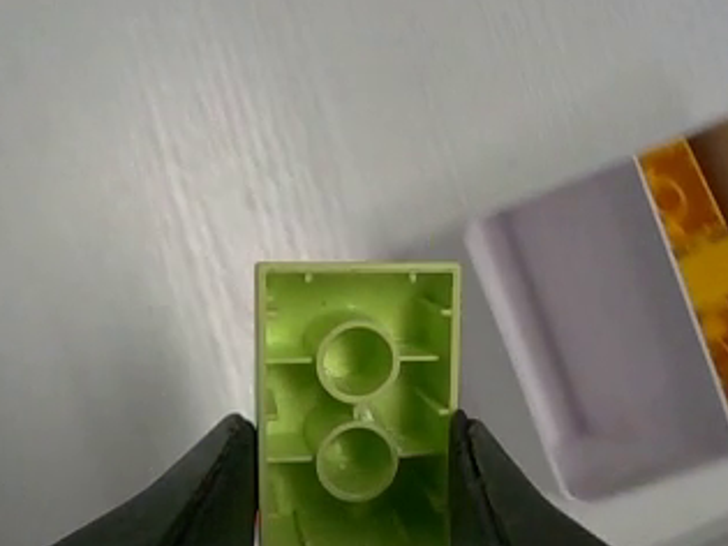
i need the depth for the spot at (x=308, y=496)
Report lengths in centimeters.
That's 13.9 cm.
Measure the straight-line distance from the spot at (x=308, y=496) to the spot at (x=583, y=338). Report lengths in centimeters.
18.9 cm or so.
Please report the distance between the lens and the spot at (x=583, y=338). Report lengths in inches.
Maybe 12.1 in.
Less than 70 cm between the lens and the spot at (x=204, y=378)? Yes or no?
yes
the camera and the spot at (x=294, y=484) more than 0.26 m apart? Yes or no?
no
